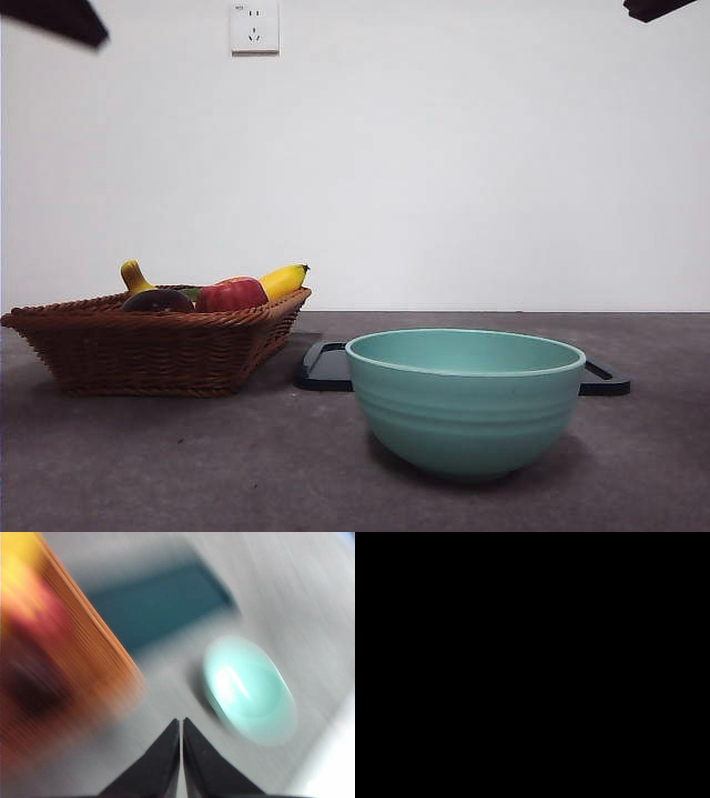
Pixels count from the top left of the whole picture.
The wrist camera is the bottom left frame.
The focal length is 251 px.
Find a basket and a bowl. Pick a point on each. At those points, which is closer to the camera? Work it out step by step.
Basket: at (106, 671), depth ~ 34.3 cm
Bowl: at (249, 692), depth ~ 42.2 cm
Compare the depths: 34.3 < 42.2
Answer: basket
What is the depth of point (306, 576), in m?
0.685
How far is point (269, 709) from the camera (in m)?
0.403
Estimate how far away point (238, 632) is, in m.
0.502
